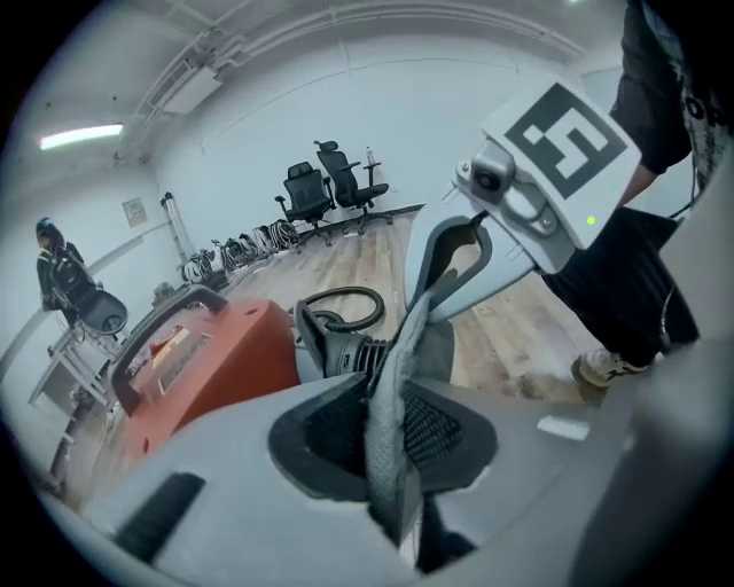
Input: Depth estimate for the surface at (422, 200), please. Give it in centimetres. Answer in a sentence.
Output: Looking through the camera, the surface at (422, 200) is about 231.0 cm away.
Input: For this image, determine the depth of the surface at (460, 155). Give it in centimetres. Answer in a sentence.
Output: The distance between the lens and the surface at (460, 155) is 190.2 cm.
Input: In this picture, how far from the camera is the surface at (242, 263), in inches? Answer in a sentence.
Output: From the lens, the surface at (242, 263) is about 88.7 in away.
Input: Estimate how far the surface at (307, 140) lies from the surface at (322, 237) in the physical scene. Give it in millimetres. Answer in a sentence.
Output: The actual distance between the surface at (322, 237) and the surface at (307, 140) is close to 1458 mm.
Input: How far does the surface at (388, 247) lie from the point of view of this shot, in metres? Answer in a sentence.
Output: The camera is separated from the surface at (388, 247) by 1.400 m.
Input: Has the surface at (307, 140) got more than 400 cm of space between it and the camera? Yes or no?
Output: No.
